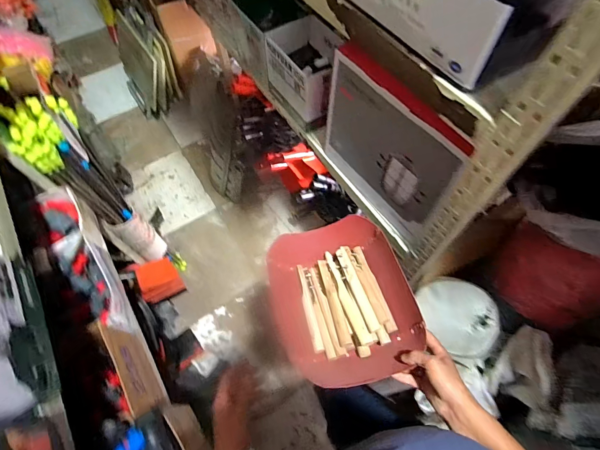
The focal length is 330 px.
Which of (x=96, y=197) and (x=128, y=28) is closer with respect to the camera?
(x=96, y=197)

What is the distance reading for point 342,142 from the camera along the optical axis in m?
0.829

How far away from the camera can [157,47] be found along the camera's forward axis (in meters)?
1.832

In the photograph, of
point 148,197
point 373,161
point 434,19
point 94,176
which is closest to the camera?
point 434,19

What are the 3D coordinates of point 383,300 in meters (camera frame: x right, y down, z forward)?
(0.153, 0.139, 0.613)

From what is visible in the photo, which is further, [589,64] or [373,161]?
[373,161]

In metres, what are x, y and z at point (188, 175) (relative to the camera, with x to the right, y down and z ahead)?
(-0.666, -0.296, 1.984)

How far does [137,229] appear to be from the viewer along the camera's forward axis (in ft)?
4.305

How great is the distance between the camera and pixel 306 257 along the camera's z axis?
697mm

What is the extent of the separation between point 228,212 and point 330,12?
4.429 feet

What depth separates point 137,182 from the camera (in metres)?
1.948

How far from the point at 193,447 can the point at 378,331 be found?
0.467m

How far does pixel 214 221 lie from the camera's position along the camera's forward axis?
5.973ft

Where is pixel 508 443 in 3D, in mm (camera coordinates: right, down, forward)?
(266, 278, 422)

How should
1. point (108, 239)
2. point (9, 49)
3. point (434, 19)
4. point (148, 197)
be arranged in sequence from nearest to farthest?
1. point (434, 19)
2. point (108, 239)
3. point (9, 49)
4. point (148, 197)

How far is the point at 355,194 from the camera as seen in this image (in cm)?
89.6

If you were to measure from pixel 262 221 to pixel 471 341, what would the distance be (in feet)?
3.966

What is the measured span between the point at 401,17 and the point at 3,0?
2.005 meters

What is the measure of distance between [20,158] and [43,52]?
3.555 ft

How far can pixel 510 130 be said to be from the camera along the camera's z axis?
1.361ft

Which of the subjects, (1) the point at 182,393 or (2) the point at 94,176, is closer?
(2) the point at 94,176

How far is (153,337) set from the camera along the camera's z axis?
1144 millimetres

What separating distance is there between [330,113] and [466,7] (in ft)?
1.445
